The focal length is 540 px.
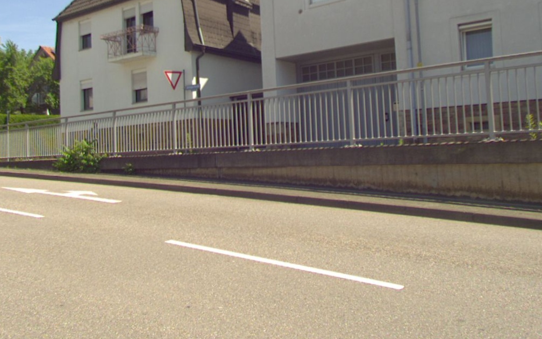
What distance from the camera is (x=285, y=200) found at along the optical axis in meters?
9.86

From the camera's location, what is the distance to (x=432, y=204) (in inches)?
337

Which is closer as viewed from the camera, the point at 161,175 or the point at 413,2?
the point at 161,175

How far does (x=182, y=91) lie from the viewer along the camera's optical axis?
20851mm

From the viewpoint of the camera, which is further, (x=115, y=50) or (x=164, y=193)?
(x=115, y=50)

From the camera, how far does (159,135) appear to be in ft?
71.2

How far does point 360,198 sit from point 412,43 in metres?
7.85

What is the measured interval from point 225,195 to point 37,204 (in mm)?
3627

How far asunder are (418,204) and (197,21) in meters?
14.5

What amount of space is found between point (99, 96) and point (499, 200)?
19.2 metres

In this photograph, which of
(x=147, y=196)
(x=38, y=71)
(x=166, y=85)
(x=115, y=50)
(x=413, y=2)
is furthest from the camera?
(x=38, y=71)

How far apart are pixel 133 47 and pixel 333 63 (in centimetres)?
832

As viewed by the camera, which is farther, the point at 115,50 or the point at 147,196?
the point at 115,50

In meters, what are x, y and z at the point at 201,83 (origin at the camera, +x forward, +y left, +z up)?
(21.05, 2.78, 3.32)

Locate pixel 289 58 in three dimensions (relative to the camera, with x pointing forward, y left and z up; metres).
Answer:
(18.54, -0.61, 3.75)

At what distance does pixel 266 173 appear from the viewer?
11489 millimetres

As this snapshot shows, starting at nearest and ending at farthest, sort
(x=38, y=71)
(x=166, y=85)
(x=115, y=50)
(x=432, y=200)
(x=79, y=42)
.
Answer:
(x=432, y=200) → (x=166, y=85) → (x=115, y=50) → (x=79, y=42) → (x=38, y=71)

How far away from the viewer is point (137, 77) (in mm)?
22344

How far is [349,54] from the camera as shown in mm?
18421

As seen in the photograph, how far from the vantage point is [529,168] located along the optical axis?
8509 millimetres

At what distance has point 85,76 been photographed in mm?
24272

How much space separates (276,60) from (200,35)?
12.8 feet

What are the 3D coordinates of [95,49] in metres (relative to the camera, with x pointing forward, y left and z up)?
(23.81, 8.10, 5.38)
